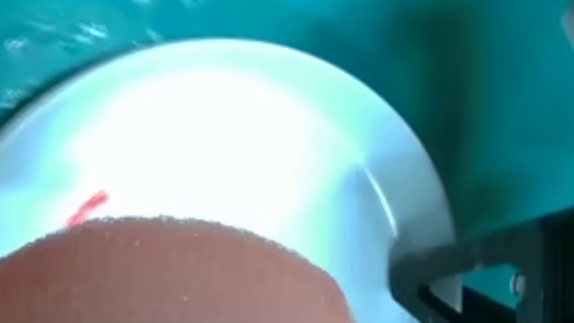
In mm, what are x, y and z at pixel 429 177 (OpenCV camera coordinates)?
(49, 6, 254)

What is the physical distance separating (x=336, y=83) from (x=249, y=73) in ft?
0.10

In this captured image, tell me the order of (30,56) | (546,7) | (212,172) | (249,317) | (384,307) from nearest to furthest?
(249,317), (30,56), (212,172), (384,307), (546,7)

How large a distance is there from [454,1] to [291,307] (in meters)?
0.20

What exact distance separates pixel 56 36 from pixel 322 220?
0.11 m

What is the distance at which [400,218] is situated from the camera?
255 millimetres

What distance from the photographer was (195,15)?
0.698ft

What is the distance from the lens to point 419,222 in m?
0.26

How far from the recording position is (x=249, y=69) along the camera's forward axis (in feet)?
0.71

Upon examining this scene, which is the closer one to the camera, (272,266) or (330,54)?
(272,266)

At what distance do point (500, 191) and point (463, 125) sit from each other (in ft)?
0.11

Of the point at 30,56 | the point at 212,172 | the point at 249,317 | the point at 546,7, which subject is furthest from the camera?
the point at 546,7

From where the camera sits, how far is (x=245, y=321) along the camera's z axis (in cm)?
7.4

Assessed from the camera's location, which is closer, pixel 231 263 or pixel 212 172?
pixel 231 263

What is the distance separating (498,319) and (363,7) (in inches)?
4.41

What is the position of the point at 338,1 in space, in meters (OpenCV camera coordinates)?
(0.016, -0.052, 0.237)

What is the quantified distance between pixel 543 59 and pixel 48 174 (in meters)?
0.19

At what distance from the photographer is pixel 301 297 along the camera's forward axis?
82 mm

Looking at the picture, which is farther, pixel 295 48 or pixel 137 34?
pixel 295 48

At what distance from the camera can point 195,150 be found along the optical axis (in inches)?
8.47

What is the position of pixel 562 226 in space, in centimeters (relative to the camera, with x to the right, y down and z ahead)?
(6.8, 1.7, 18.4)

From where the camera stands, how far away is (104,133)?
0.656 ft

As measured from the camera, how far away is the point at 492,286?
0.27 meters
